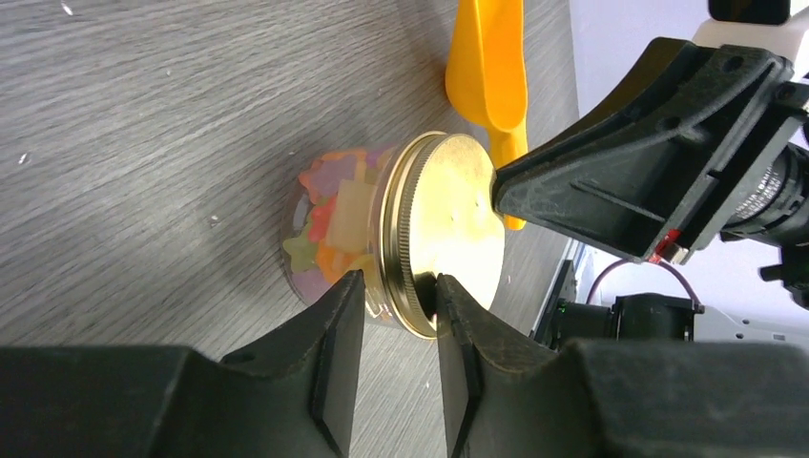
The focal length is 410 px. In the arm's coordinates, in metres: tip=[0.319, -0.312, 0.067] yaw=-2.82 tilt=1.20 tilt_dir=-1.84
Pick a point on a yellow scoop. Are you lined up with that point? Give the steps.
Yellow scoop: at (498, 112)
Spot straight below the gripper: (297, 273)
Offset right in the image ≈ 0.140 m
Offset up in the image ≈ 0.101 m
Image right, in the arm's axes = (cos(yaw), sin(yaw)) = (cos(-2.82), sin(-2.82)) = (-0.949, -0.316)
Image up, in the arm's axes = (-sin(yaw), cos(yaw)) = (0.316, -0.949)
Move = offset right · image right + offset up · image up = 0.140 · (-0.949, -0.316) + 0.101 · (0.316, -0.949) = (-0.101, -0.140) m
New position = tip + move = (0.319, -0.312) + (-0.101, -0.140) = (0.218, -0.452) m
Distance to move = √((-0.101)² + (-0.140)²) = 0.173 m
Lined up (within 0.02 m)? 0.173 ≥ 0.02, so no
